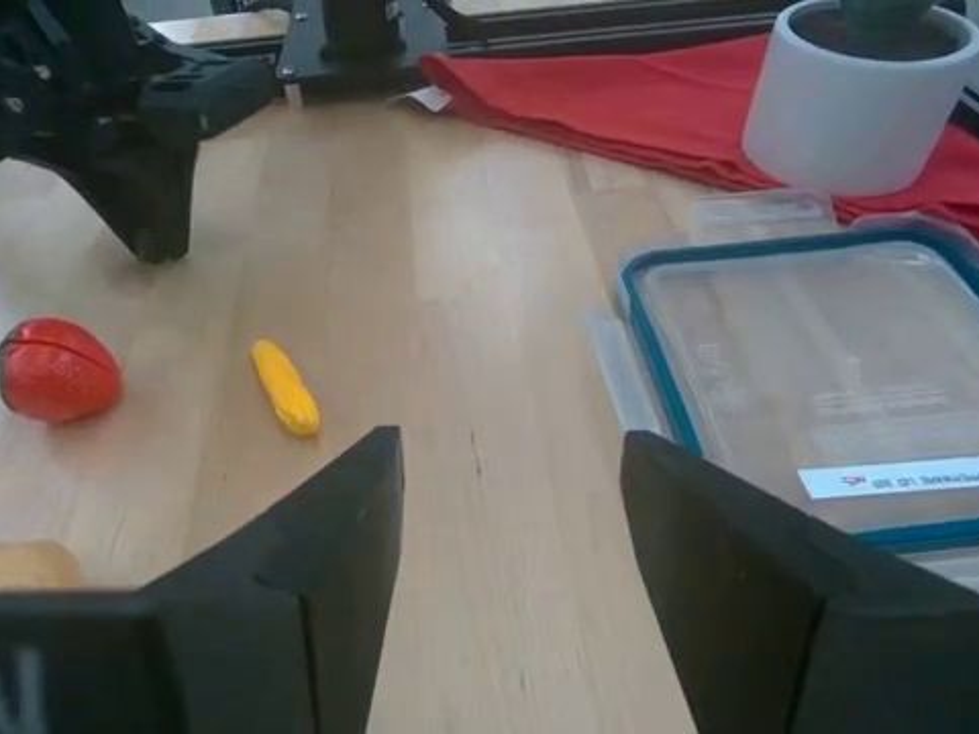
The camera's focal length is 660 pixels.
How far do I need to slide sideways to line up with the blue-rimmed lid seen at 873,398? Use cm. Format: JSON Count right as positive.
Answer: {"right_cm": 16.1}
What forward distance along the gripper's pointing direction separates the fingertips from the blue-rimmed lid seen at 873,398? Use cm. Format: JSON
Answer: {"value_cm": 15.1}
